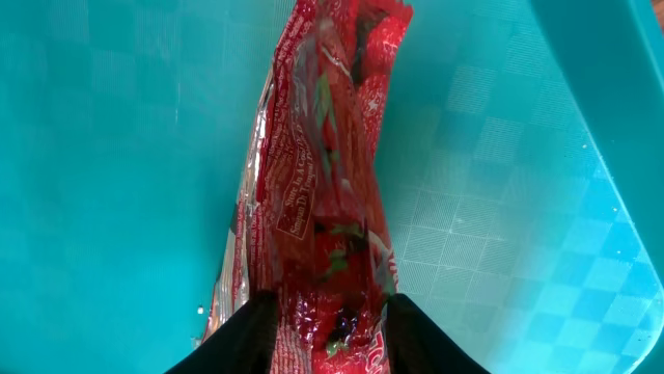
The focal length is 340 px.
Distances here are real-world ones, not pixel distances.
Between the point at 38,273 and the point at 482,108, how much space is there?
0.162 m

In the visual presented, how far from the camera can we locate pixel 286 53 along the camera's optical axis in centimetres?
8.1

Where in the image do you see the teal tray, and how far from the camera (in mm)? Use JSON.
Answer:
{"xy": [104, 156], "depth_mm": 106}

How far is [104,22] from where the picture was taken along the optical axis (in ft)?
0.305

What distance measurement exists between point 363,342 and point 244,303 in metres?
0.032

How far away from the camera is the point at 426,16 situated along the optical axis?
3.53 inches

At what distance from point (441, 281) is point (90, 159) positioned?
122 mm

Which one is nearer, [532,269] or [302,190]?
[302,190]

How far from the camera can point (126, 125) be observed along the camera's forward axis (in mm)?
102

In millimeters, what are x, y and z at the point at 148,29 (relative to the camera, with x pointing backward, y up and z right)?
(-93, 44, -52)

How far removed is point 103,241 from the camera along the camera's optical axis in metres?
0.116

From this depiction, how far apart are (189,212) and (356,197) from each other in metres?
0.060

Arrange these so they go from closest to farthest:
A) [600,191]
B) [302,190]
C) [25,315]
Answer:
[302,190]
[600,191]
[25,315]

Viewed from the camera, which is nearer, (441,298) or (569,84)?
(569,84)

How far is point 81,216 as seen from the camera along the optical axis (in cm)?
11.3

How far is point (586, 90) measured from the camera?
0.094 metres

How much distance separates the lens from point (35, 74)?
9.8 cm

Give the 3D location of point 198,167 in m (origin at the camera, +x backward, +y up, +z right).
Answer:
(-0.106, 0.006, -0.042)
